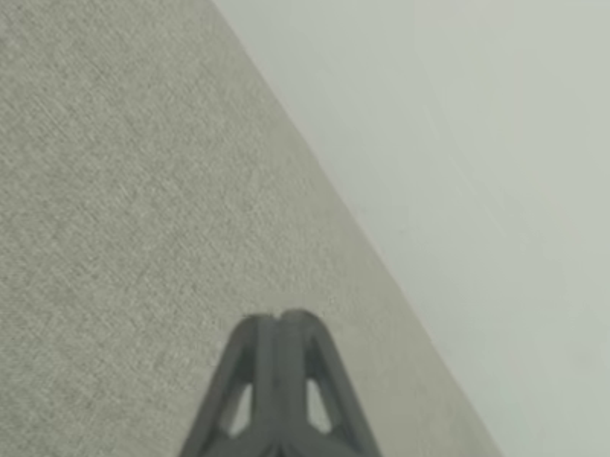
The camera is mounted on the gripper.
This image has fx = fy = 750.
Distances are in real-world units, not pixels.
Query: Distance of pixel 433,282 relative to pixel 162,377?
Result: 54.2 centimetres.
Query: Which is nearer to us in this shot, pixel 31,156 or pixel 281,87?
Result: Pixel 31,156.
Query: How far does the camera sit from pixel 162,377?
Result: 24.6 centimetres.
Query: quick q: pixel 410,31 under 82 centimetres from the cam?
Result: Yes.
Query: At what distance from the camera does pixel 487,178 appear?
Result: 68.3 centimetres.
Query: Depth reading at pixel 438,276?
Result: 75.2 centimetres.
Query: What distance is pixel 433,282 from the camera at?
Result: 75.7 centimetres.
